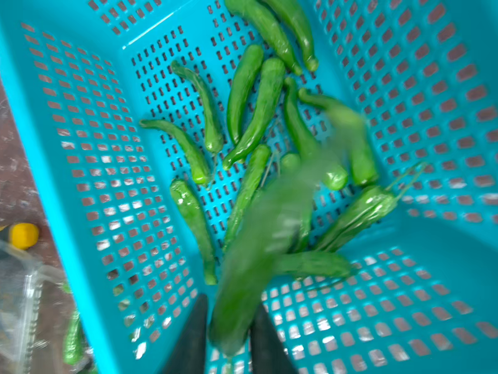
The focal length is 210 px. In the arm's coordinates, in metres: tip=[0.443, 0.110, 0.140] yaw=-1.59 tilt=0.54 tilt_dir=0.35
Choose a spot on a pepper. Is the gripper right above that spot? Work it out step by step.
Pepper: at (272, 69)
Going straight down, the gripper lands at: (253, 243)
Gap right in the picture ≈ 0.020 m
Gap up in the picture ≈ 0.149 m
Picture right, in the arm's axes = (cos(yaw), sin(yaw)) = (cos(-1.59), sin(-1.59)) = (-0.019, -1.000)
Picture up, in the arm's axes = (-sin(yaw), cos(yaw)) = (1.000, -0.019)
Move = gap right * picture right + gap up * picture up = 0.020 * (-0.019, -1.000) + 0.149 * (1.000, -0.019) = (0.149, -0.023) m
Goal = tip + move = (0.443, 0.110) + (0.149, -0.023) = (0.592, 0.087) m
Distance to move = sqrt(0.149^2 + (-0.023)^2) = 0.151 m
Lined up (within 0.02 m)? 0.151 >= 0.02, so no
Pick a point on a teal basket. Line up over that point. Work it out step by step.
Teal basket: at (426, 64)
Going straight down, the gripper lands at: (253, 243)
Gap right in the picture ≈ 0.107 m
Gap up in the picture ≈ 0.116 m
Picture right, in the arm's axes = (cos(yaw), sin(yaw)) = (cos(-1.59), sin(-1.59)) = (-0.019, -1.000)
Picture up, in the arm's axes = (-sin(yaw), cos(yaw)) = (1.000, -0.019)
Move = gap right * picture right + gap up * picture up = 0.107 * (-0.019, -1.000) + 0.116 * (1.000, -0.019) = (0.114, -0.109) m
Goal = tip + move = (0.443, 0.110) + (0.114, -0.109) = (0.557, 0.001) m
Distance to move = sqrt(0.114^2 + (-0.109)^2) = 0.158 m
Lined up already (within 0.02 m)? 0.158 >= 0.02, so no
